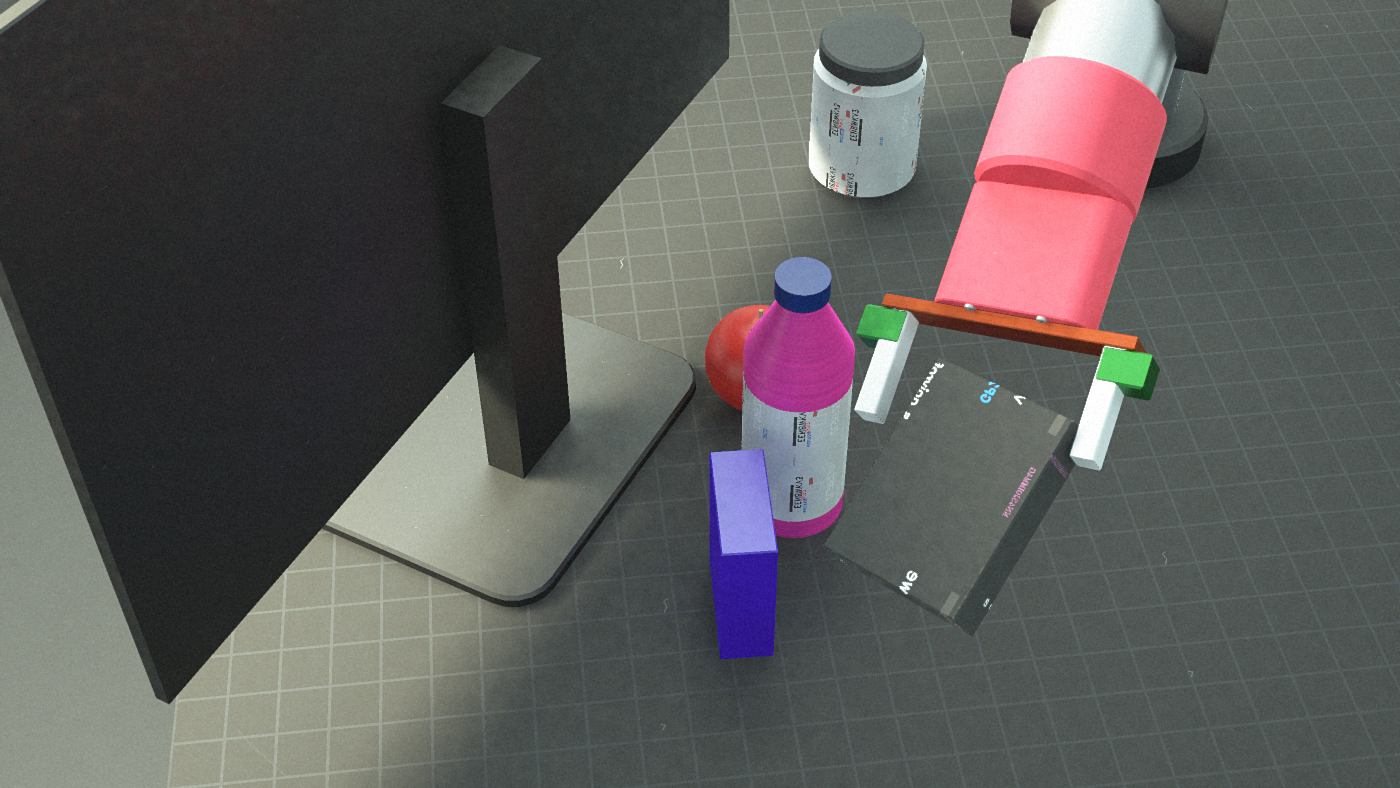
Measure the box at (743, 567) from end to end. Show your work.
Physical size ≈ 11.5 cm
Edge pixels: (737, 451), (749, 656)
Size in the image = sqrt((749 - 737)^2 + (656 - 451)^2) = 205 px
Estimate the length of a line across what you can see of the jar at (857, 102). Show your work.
Physical size ≈ 7.5 cm
Edge pixels: (812, 98), (921, 109)
Size in the image = sqrt((921 - 812)^2 + (109 - 98)^2) = 110 px
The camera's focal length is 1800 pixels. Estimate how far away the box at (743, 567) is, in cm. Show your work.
Depth = focal length * physical size / size in the image = 1800 * 11.5 / 205 = 101.0 cm
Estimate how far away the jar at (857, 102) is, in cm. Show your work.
Depth = focal length * physical size / size in the image = 1800 * 7.5 / 110 = 122.7 cm
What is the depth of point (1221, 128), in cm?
132.6
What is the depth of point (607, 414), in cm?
111.4
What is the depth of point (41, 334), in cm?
68.5
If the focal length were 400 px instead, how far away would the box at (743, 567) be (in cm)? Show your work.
Depth = focal length * physical size / size in the image = 400 * 11.5 / 205 = 22.4 cm
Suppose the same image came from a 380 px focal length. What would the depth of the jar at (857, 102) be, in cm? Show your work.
Depth = focal length * physical size / size in the image = 380 * 7.5 / 110 = 25.9 cm
